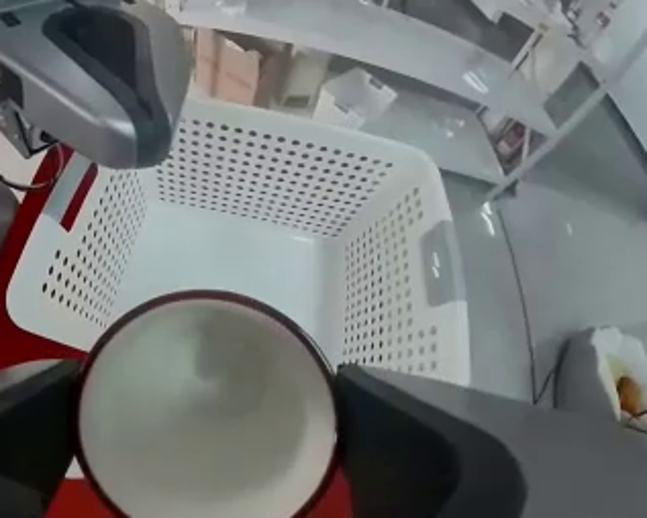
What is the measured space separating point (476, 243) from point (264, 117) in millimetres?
2028

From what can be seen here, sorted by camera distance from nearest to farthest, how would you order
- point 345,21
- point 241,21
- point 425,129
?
point 241,21
point 345,21
point 425,129

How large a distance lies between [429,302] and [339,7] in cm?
155.4

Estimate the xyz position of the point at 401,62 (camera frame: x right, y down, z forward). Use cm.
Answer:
(37.4, -79.2, 117.8)

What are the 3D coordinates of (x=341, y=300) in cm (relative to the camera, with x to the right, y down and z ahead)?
(2.9, 6.3, 48.5)

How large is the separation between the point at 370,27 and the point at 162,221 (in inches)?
54.92

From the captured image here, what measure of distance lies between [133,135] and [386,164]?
0.33 m

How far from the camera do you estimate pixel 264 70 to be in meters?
1.11

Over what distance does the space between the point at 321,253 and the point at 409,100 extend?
1.82 metres

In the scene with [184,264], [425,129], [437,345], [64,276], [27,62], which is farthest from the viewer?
[425,129]

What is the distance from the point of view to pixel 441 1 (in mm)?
3119

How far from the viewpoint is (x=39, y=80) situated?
0.219ft

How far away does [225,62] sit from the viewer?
1118mm

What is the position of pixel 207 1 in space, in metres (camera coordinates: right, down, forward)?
(-0.391, -1.053, 0.918)

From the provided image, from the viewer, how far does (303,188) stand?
1.341ft

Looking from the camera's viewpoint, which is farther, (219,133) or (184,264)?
(184,264)

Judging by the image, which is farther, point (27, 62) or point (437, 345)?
point (437, 345)

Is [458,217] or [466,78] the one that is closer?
[466,78]

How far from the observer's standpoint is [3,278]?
0.983 ft

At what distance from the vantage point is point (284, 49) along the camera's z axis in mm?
1120

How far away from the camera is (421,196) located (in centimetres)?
35.2

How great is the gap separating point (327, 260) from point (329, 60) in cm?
113.3

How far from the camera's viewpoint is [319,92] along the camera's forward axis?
1382mm
